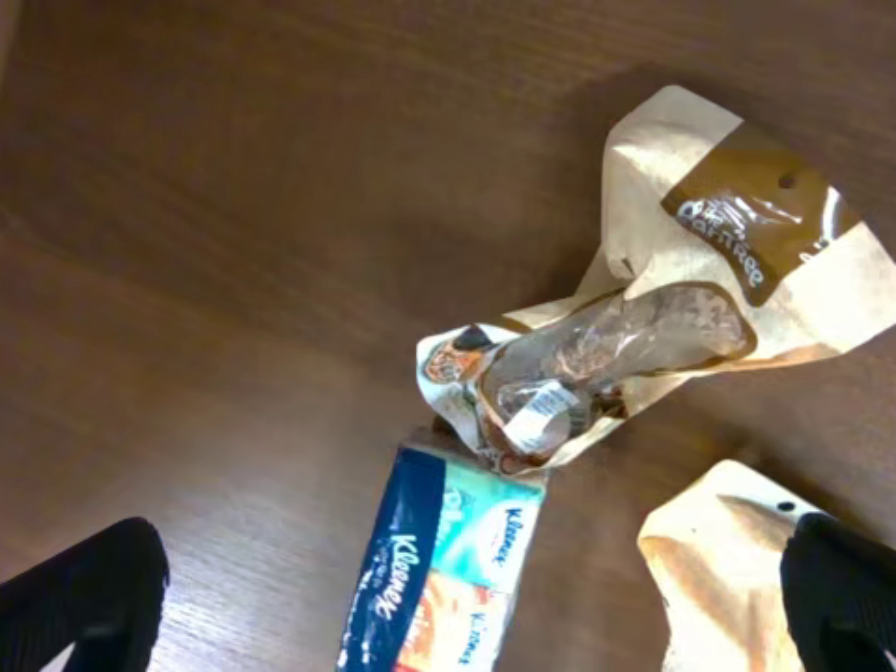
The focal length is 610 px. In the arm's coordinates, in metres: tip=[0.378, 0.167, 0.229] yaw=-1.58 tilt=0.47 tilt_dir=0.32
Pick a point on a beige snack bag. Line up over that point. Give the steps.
Beige snack bag: pixel (745, 279)
Going straight down, the gripper lands at: (556, 406)
Error right in the picture ≈ 0.086 m
Error up in the picture ≈ 0.060 m
Picture right, in the arm's axes = (cos(yaw), sin(yaw)) = (cos(-1.58), sin(-1.58)) = (-0.009, -1.000)
Picture up, in the arm's axes = (-sin(yaw), cos(yaw)) = (1.000, -0.009)
Move = error right × picture right + error up × picture up = 0.086 × (-0.009, -1.000) + 0.060 × (1.000, -0.009) = (0.059, -0.087) m
New position = tip + move = (0.378, 0.167) + (0.059, -0.087) = (0.437, 0.080) m
Length of the move = √(0.059² + (-0.087)²) = 0.105 m
Already lined up (within 0.02 m)? 0.105 ≥ 0.02, so no
